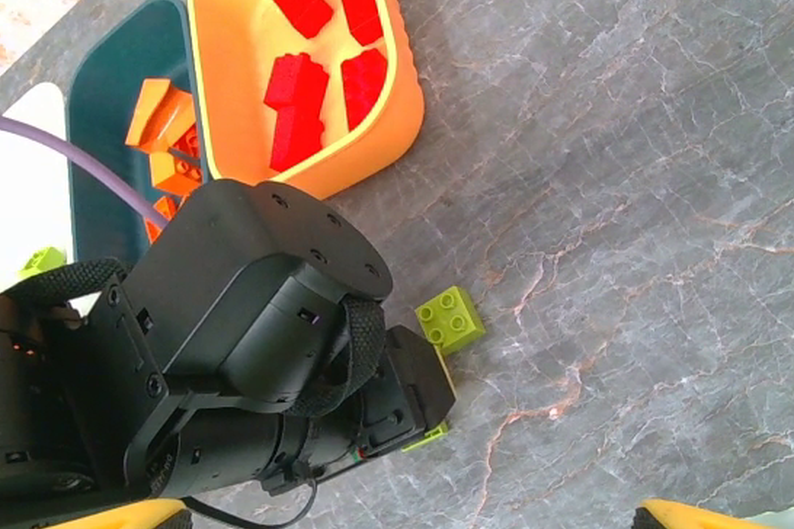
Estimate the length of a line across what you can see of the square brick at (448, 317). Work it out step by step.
Actual span ≈ 3.6 cm
Edges: (437, 295), (463, 347)
Span in pixels = √((463 − 437)² + (347 − 295)²) = 58 px
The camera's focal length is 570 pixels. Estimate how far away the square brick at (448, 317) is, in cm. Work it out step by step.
Distance = focal length × actual span / span in pixels = 570 × 3.6 / 58 = 35.4 cm
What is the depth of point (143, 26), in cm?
50.5
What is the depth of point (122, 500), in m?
0.162
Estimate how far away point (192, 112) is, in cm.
48.5
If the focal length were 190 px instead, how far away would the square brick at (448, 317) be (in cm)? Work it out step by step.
Distance = focal length × actual span / span in pixels = 190 × 3.6 / 58 = 11.8 cm
